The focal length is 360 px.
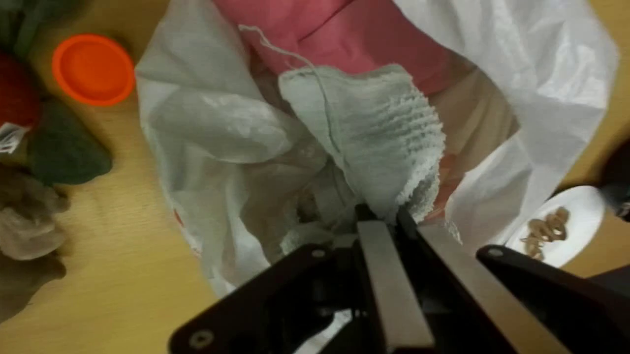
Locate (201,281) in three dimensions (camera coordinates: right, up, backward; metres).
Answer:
(-0.154, -0.138, -0.485)

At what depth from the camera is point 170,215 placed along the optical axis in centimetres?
41.2

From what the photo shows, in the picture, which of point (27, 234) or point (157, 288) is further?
point (157, 288)

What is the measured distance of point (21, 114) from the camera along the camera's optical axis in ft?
0.842

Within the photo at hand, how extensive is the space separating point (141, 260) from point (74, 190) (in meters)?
0.119

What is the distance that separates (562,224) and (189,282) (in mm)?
647

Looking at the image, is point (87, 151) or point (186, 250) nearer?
point (87, 151)

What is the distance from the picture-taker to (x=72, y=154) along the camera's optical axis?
12.56 inches

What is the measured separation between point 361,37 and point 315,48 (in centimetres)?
4.2

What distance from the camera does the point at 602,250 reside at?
826 millimetres

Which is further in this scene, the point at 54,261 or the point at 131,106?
the point at 54,261

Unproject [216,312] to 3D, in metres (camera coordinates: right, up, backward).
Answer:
(-0.025, -0.033, -0.090)

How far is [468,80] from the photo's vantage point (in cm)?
34.2

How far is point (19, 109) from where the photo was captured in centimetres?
25.6

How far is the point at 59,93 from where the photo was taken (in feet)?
1.009

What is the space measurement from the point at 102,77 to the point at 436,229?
0.261 metres

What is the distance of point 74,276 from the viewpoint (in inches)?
16.46

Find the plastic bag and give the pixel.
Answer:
[212,113]
